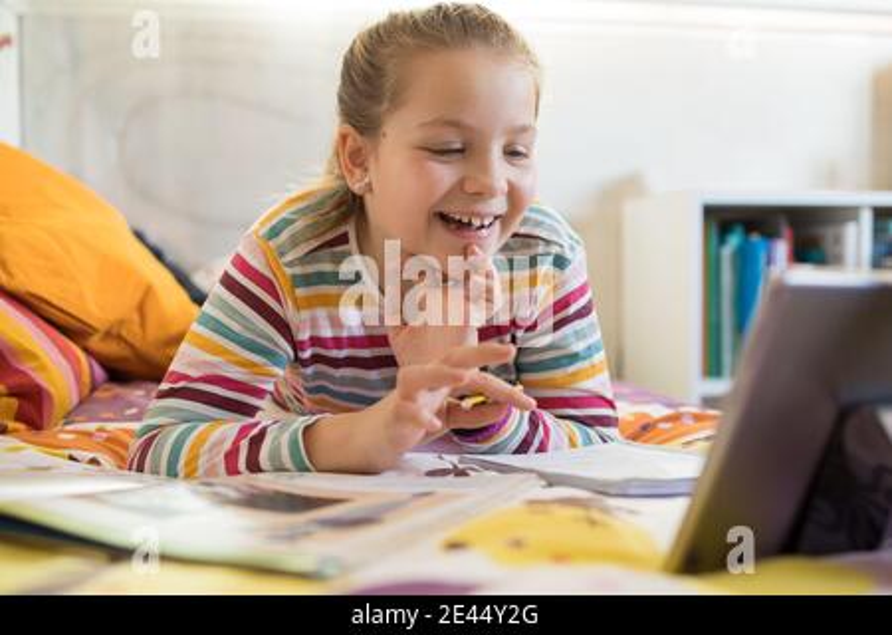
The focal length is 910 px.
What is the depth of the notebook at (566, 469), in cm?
69.1
